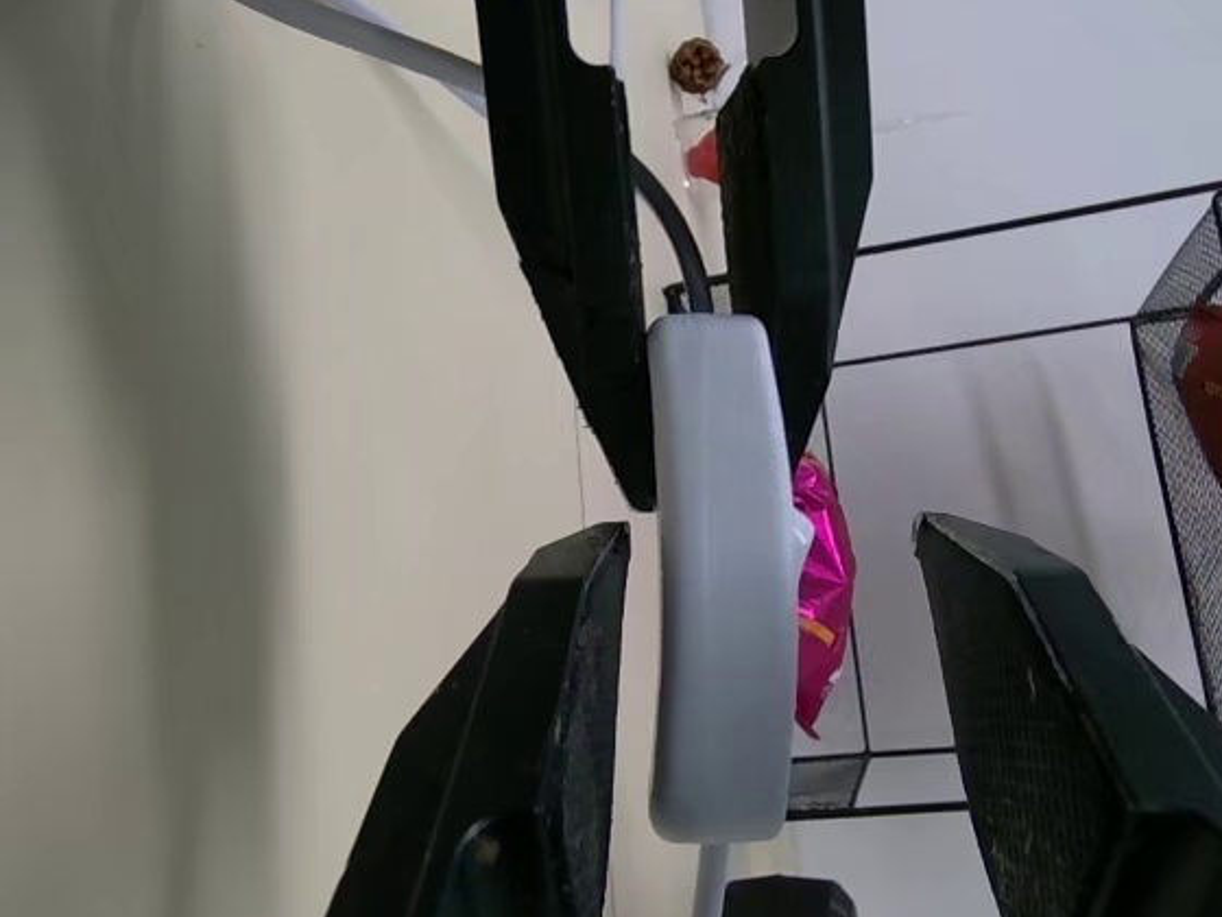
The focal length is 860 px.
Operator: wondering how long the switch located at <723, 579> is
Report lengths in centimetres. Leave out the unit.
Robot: 5.5
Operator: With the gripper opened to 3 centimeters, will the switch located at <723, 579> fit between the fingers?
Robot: yes
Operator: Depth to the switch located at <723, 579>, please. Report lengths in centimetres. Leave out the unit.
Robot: 8.4
